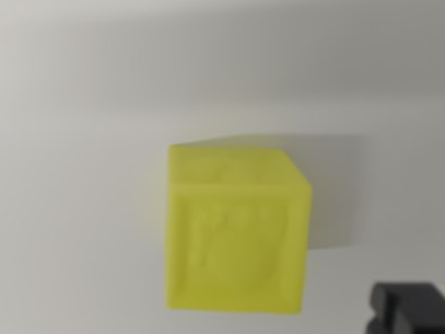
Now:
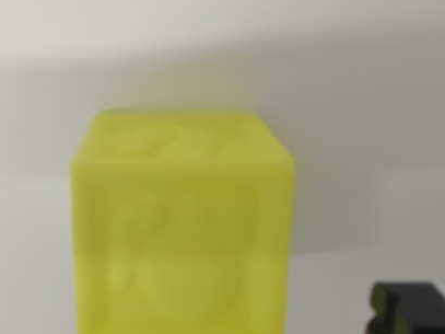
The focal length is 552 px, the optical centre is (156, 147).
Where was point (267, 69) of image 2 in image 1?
[291, 120]
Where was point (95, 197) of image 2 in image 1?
[183, 208]
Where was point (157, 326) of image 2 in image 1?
[218, 293]
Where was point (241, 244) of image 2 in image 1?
[275, 240]
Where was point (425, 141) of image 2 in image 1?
[402, 172]
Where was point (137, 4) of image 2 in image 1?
[202, 74]
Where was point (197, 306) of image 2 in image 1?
[245, 280]
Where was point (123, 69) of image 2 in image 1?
[190, 117]
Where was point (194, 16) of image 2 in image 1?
[241, 83]
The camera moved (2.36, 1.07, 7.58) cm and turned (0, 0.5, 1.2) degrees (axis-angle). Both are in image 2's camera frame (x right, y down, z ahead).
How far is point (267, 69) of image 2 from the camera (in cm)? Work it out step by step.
Same point in image 1: (291, 120)
Lens distortion: small
With the camera's turn undone = (291, 120) rotated by (0, -0.5, -1.2) degrees = (285, 117)
Disparity in y = 117 - 69 = 48 px
Pixels from centre = 117 - 147 = -30 px
Depth = (focal length * move down - pixels from centre * move ahead) / disparity = (552 * 1.07 - (-30) * 7.58) / 48 = (590.64 - (-227.4)) / 48 = 818.04 / 48 = 17.0 cm
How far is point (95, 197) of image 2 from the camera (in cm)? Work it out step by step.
Same point in image 1: (183, 208)
Lens distortion: small
With the camera's turn undone = (183, 208) rotated by (0, -0.5, -1.2) degrees = (179, 207)
Disparity in x = 179 - 95 = 84 px
Pixels from centre = 179 - 156 = 23 px
Depth = (focal length * move right - pixels from centre * move ahead) / disparity = (552 * 2.36 - 23 * 7.58) / 84 = (1302.72 - 174.34) / 84 = 1128.38 / 84 = 13.4 cm
